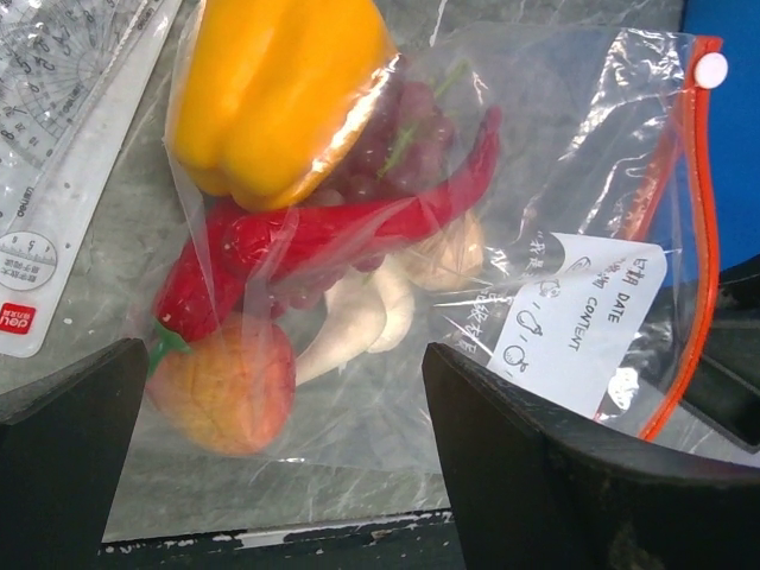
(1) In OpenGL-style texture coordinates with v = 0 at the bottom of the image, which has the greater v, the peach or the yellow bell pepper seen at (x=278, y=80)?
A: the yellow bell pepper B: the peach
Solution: A: the yellow bell pepper
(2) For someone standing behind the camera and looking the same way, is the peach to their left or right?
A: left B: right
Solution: A: left
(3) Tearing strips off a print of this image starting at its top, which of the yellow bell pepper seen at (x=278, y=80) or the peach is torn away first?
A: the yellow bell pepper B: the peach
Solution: A: the yellow bell pepper
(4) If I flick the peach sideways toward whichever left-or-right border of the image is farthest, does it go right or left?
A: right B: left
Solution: A: right
